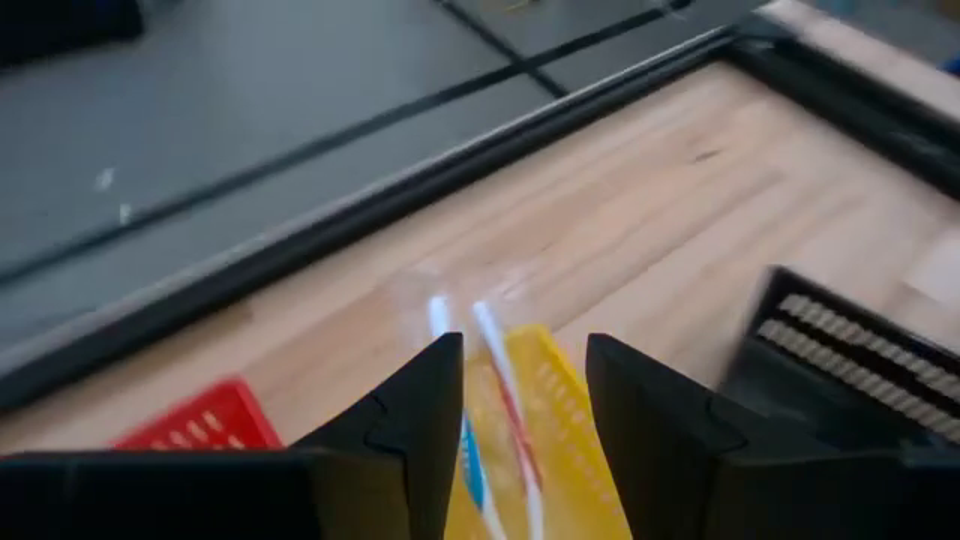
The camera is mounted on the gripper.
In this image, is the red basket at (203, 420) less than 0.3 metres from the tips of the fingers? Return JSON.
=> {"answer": true}
